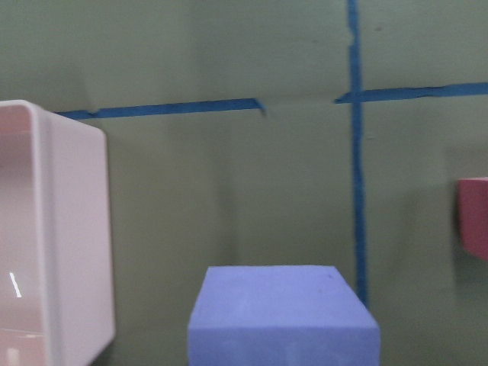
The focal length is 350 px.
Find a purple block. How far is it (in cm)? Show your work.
Pixel: (282, 316)
Edge pixels: (191, 315), (370, 315)
Span in the image = 370 − 191 = 179 px
True span ≈ 6.8 cm
Depth = focal length × true span / span in the image = 350 × 6.8 / 179 = 13.3 cm
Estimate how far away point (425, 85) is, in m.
0.304
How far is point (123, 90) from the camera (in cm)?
36.4
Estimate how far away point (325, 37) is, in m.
0.320
